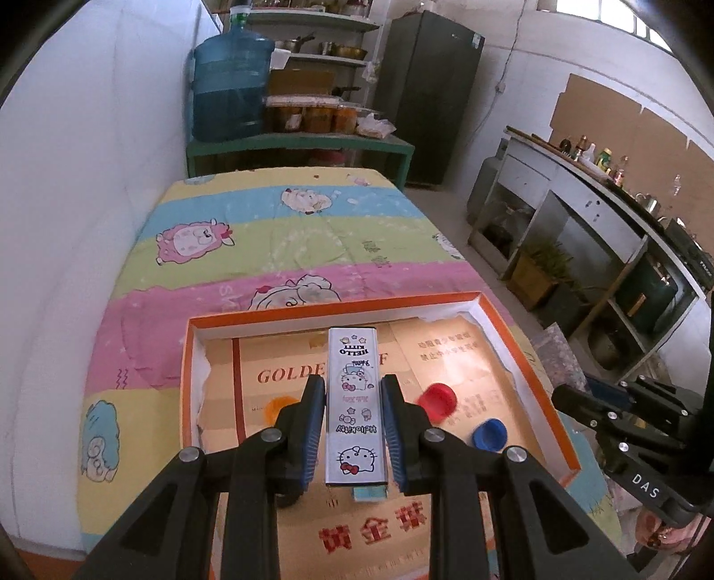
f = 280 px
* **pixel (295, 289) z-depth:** 28 cm
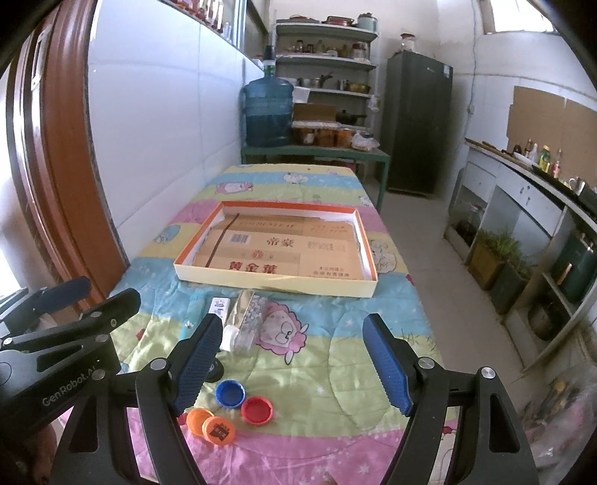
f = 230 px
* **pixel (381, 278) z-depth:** 35 cm
